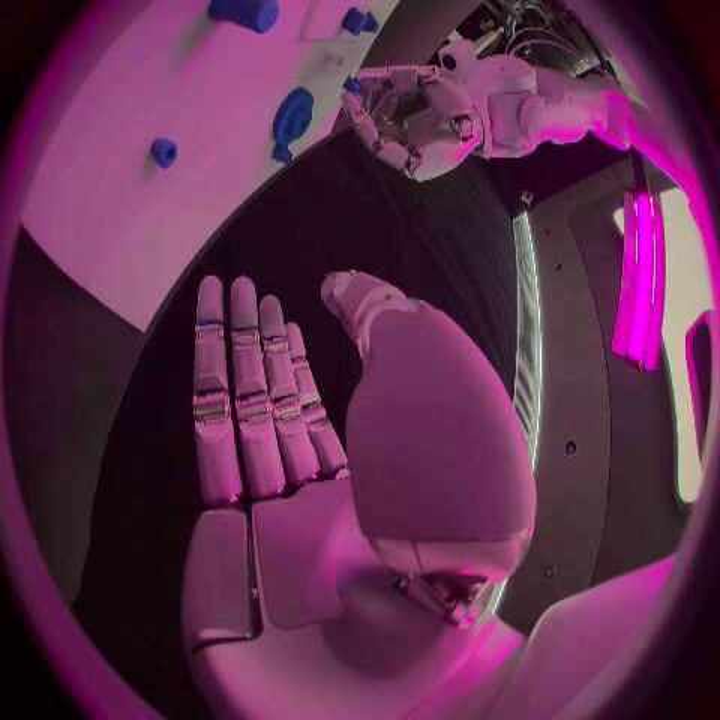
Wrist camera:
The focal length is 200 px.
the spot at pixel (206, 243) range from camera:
18.1 centimetres
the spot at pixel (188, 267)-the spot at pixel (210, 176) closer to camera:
The spot at pixel (210, 176)
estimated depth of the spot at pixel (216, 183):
14.0 centimetres
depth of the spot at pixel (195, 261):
17.6 centimetres
